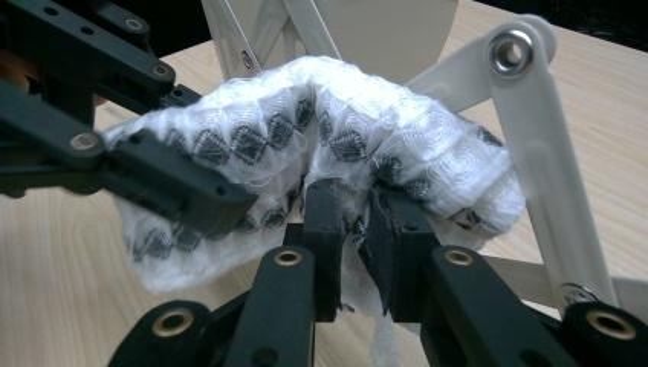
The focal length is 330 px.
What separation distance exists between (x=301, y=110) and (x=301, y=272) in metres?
0.050

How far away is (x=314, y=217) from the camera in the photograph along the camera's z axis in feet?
0.263

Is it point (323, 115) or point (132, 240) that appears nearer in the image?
point (323, 115)

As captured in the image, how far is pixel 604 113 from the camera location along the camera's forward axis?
28.6 centimetres

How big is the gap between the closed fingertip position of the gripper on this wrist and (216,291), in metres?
0.122

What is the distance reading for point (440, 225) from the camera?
0.093 m

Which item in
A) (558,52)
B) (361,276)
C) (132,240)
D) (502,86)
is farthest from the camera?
(558,52)

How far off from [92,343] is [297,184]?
0.158 meters

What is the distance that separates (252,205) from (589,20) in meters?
2.269

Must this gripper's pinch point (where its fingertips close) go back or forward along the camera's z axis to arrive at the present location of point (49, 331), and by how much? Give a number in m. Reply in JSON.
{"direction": "forward", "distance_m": 0.070}

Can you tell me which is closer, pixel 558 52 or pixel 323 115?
pixel 323 115

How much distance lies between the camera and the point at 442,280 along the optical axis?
64mm

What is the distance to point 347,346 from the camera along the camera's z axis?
0.170m

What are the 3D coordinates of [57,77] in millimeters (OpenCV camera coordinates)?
(-95, -38, 117)

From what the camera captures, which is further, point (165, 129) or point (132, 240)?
point (132, 240)

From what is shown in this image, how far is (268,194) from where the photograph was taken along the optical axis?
106 millimetres

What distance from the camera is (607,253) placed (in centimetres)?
19.8

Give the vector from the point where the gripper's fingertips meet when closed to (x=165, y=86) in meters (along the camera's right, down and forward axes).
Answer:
(-0.067, -0.042, 0.010)

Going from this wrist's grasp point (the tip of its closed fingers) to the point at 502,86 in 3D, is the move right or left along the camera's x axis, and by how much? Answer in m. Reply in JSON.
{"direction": "right", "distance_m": 0.032}

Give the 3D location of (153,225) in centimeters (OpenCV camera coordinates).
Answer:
(-6.0, 1.5, 11.6)

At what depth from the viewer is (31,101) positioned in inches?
3.62

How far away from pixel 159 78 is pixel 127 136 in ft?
0.124

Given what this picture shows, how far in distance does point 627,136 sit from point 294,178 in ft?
0.987

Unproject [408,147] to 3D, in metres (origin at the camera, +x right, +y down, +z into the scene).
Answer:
(0.022, -0.009, 0.087)

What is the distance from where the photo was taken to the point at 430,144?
0.279 ft

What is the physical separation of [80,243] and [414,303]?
234 millimetres

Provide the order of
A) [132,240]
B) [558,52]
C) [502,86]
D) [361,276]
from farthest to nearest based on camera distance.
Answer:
[558,52]
[132,240]
[361,276]
[502,86]
